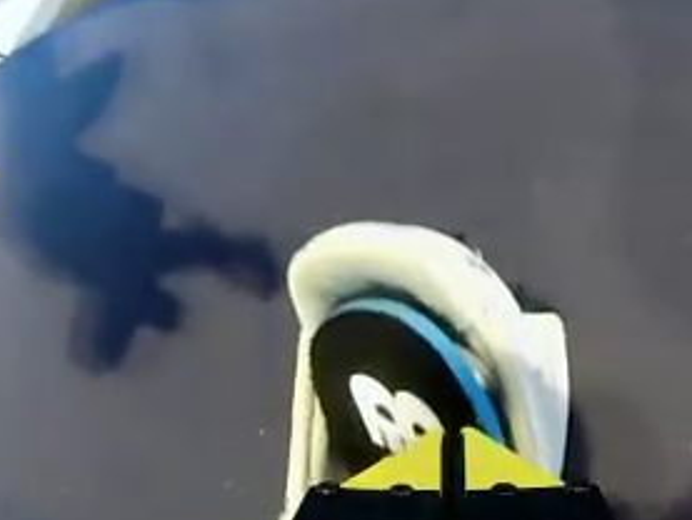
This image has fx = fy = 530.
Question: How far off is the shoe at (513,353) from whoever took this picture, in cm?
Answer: 12.0cm

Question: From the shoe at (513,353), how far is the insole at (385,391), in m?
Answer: 0.034m

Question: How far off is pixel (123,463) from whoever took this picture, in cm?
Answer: 27.5cm

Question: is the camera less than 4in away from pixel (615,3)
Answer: no

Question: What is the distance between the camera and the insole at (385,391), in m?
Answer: 0.132m

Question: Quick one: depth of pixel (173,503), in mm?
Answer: 254mm

